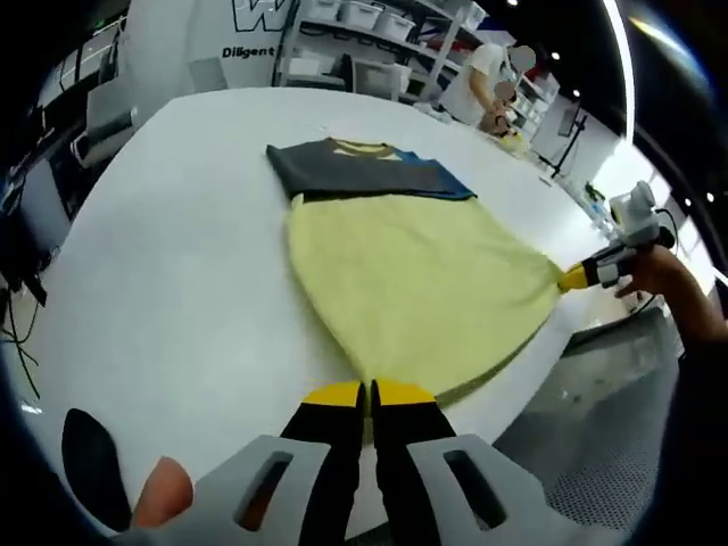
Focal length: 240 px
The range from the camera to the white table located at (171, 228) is 18.7 centimeters.
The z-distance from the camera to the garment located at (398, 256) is 23.7 centimeters.
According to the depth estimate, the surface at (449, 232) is 30.0 centimeters from the camera.
